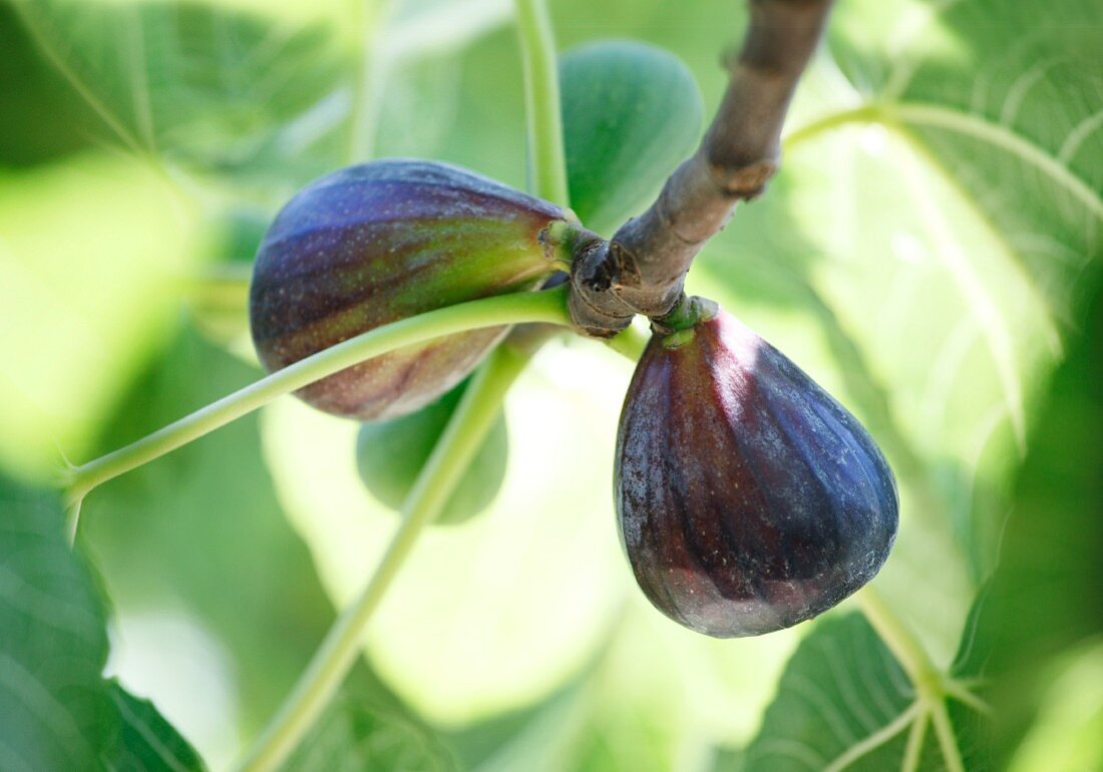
Input: Tell me if the pale green leaf stalk at pixel (310, 375) is farther away than the spot at pixel (974, 160).
Output: nope
Input: the depth at the fig at pixel (395, 275) in inches?
Output: Its depth is about 11 in.
Input: Compute the depth of the spot at pixel (1081, 662) in camera coordinates. I need it in inches.
Output: About 12 in from the camera.
Input: distance from camera to the spot at pixel (620, 115) in inches?
Output: Maybe 13 in.
Input: distance from camera to the spot at pixel (344, 189) in inches?
Output: Depth: 11 in.
